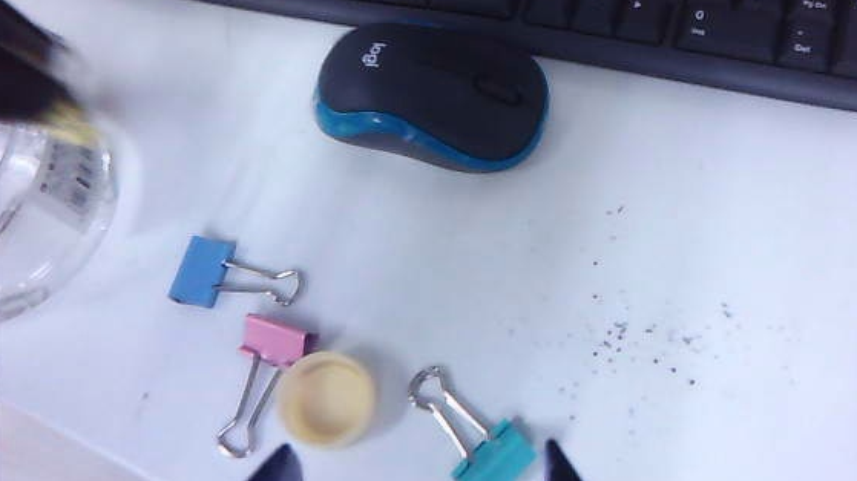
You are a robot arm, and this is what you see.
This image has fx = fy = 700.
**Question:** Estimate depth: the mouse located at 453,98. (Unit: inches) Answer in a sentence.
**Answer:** The depth of the mouse located at 453,98 is 10.5 in.

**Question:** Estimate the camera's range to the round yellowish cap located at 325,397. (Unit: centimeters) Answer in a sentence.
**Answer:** The round yellowish cap located at 325,397 lies at roughly 24.9 cm from the camera.

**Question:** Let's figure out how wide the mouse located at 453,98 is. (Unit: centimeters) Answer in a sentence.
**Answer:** The mouse located at 453,98 is roughly 5.3 cm across.

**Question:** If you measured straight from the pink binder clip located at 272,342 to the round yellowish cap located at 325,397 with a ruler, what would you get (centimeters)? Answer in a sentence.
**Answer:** The straight-line distance between the pink binder clip located at 272,342 and the round yellowish cap located at 325,397 is 2.9 cm.

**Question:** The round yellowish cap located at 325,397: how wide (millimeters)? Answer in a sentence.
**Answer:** The breadth of the round yellowish cap located at 325,397 is about 34 mm.

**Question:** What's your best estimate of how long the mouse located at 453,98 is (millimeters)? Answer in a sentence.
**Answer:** The estimated length of the mouse located at 453,98 is 92 mm.

